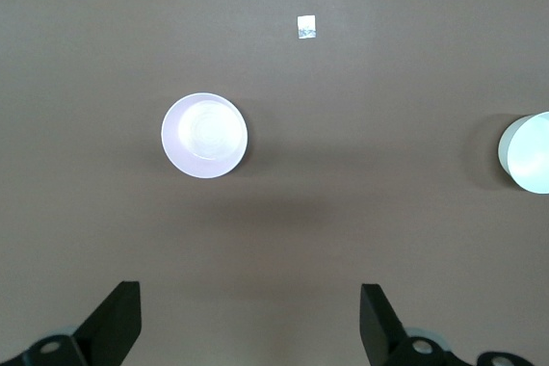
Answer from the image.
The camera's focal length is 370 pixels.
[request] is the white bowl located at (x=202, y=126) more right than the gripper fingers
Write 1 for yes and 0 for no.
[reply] 0
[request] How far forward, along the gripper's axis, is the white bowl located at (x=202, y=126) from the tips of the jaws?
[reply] ~39.4 cm
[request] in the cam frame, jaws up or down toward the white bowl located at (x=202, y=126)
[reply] up
